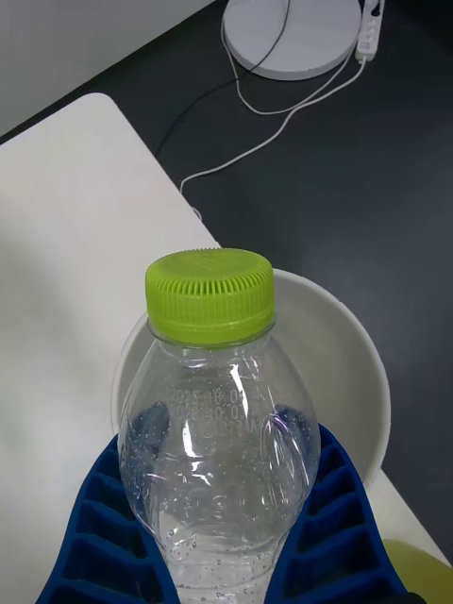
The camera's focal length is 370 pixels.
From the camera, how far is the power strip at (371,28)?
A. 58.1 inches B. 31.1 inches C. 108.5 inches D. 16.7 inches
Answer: A
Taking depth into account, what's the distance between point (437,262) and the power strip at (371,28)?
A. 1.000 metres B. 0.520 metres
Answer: A
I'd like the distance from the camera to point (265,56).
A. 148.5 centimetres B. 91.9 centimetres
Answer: A
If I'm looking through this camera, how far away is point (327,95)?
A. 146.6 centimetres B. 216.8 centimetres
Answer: A
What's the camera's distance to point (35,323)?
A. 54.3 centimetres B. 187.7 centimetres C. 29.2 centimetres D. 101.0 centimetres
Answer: A
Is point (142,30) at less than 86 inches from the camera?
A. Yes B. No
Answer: A
